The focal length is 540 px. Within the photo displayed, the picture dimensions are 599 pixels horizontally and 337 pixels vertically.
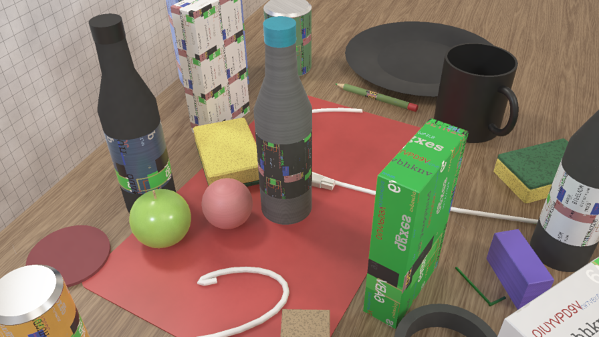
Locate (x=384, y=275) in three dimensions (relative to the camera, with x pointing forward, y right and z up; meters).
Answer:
(0.473, 0.075, -0.095)

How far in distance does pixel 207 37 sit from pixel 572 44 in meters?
0.664

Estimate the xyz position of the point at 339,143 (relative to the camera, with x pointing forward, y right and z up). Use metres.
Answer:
(0.730, 0.055, 0.034)

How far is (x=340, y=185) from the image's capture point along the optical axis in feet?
2.164

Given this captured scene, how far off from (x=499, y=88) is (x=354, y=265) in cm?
29.9

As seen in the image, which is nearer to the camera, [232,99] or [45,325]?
[45,325]

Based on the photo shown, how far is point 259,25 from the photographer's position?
1021mm

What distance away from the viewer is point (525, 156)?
25.95 inches

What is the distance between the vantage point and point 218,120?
737mm

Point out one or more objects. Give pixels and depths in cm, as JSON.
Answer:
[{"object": "hex key", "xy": [478, 291], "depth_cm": 53.6}, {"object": "pen", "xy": [379, 97], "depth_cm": 80.6}, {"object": "box", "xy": [212, 59], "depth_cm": 68.1}]

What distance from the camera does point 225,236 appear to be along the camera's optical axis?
0.600 meters

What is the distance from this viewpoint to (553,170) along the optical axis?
0.639 meters

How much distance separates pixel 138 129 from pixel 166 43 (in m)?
0.691

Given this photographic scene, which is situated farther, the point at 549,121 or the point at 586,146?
the point at 549,121

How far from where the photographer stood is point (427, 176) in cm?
40.9

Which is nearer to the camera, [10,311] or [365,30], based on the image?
[10,311]

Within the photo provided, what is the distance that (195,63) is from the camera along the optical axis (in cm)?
67.0

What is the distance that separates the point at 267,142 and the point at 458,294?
245 mm
